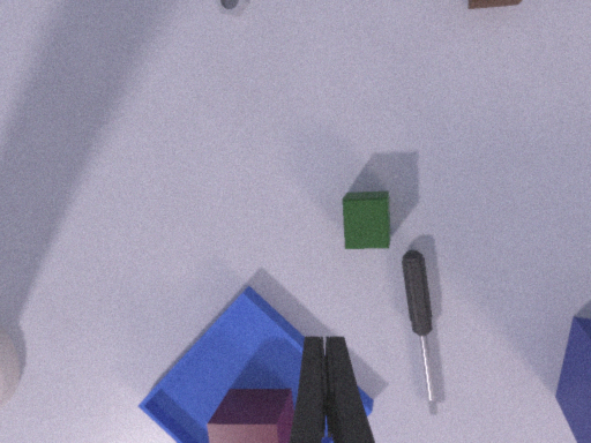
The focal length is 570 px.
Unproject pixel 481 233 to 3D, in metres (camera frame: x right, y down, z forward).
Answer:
(0.107, 0.007, 0.326)

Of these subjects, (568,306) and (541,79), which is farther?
(568,306)

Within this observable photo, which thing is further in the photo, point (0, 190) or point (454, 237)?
point (0, 190)

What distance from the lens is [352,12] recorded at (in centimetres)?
31.5

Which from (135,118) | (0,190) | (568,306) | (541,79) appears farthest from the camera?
(0,190)

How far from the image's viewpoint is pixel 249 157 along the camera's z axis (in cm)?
34.4

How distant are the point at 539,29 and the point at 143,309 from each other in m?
0.292

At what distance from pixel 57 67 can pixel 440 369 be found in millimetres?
304

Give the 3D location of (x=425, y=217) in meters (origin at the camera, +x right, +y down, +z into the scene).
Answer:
(0.076, -0.002, 0.331)

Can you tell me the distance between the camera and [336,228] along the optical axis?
1.124 feet

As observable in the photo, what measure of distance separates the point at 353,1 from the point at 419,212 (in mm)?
124

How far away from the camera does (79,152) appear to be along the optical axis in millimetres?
366

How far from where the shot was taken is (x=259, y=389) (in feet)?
1.218

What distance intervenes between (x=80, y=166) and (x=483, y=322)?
270 millimetres

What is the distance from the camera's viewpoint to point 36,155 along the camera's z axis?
1.222ft

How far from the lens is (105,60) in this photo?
0.350m

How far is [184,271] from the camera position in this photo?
369 millimetres
